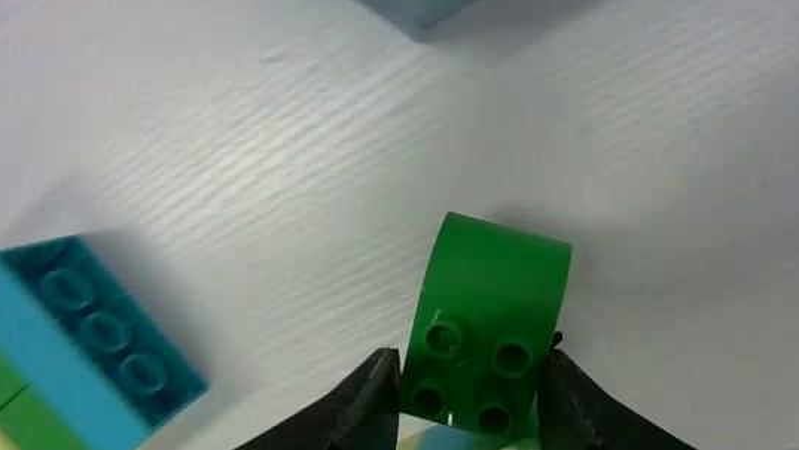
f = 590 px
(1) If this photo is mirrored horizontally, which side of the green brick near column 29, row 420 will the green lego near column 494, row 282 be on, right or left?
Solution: left
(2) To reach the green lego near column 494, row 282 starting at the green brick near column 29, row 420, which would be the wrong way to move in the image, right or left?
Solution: left
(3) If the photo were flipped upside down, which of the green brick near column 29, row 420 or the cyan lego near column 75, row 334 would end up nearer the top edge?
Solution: the green brick
